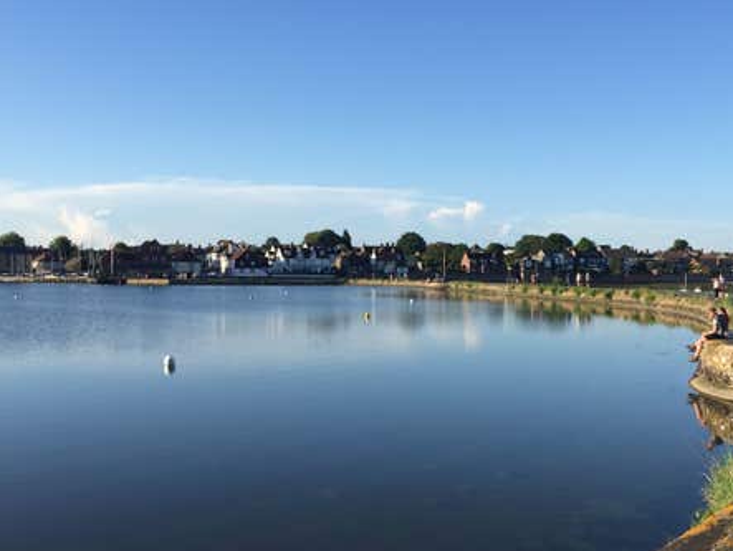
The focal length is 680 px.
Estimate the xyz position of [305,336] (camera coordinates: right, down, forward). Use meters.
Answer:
(-4.01, 4.08, 44.77)

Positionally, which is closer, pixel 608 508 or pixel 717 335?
pixel 608 508

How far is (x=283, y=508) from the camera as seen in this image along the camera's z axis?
494 inches

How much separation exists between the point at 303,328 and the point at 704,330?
27681 mm

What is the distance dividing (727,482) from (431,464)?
261 inches

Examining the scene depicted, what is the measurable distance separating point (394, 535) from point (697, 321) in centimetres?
4602

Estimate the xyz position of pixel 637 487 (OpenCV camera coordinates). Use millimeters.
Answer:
(5587, 4368, 13669)

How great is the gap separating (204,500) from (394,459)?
4.73m

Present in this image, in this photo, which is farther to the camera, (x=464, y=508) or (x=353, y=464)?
(x=353, y=464)

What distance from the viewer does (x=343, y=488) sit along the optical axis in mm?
13693

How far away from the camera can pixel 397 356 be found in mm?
35007

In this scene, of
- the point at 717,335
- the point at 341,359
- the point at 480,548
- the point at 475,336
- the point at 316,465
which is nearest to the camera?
the point at 480,548

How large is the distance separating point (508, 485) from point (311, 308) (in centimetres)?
6092

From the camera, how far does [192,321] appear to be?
56665 mm

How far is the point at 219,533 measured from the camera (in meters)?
11.4

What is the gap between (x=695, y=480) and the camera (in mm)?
14133

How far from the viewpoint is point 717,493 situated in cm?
1045

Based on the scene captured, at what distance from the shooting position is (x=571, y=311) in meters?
65.3

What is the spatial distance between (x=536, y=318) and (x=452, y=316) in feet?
24.5

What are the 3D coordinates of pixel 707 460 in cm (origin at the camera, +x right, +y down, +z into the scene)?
(807, 440, 1572)

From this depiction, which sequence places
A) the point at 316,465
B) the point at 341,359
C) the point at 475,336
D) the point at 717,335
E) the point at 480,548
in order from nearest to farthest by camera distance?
the point at 480,548 < the point at 316,465 < the point at 717,335 < the point at 341,359 < the point at 475,336

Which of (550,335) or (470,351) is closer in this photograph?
(470,351)

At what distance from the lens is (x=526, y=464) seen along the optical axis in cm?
1549
